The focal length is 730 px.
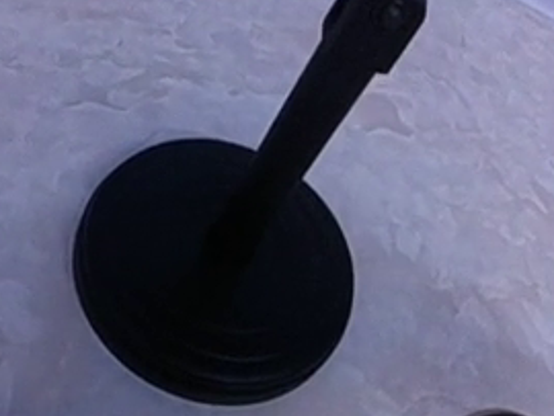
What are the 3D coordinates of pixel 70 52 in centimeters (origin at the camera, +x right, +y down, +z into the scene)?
(-9.5, -7.3, 32.4)

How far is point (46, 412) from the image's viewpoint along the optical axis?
0.231 meters

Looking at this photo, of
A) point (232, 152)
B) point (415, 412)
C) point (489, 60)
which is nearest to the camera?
point (415, 412)

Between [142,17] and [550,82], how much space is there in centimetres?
27.7

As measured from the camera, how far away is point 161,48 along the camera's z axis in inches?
13.60

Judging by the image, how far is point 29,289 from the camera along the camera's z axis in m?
0.254

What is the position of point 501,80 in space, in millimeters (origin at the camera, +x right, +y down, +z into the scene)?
(141, -83, 443)

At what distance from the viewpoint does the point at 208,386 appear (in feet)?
0.821

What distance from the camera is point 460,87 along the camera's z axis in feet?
1.381

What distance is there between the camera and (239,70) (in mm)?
356

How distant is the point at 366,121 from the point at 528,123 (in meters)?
0.123

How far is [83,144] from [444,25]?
26.0 centimetres

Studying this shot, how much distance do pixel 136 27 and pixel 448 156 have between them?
0.175 m

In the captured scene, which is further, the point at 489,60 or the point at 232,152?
the point at 489,60

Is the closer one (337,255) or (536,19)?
(337,255)

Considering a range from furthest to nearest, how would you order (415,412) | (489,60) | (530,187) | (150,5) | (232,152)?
(489,60)
(530,187)
(150,5)
(232,152)
(415,412)

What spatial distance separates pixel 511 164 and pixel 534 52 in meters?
0.129

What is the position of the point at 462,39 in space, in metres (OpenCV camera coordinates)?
(0.118, -0.110, 0.451)

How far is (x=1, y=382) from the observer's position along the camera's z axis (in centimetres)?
23.1

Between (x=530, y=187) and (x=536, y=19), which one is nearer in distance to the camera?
(x=530, y=187)

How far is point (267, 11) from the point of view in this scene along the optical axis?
1.288 feet

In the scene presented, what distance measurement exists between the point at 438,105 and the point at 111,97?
0.605 ft

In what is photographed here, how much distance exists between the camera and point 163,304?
25.6cm
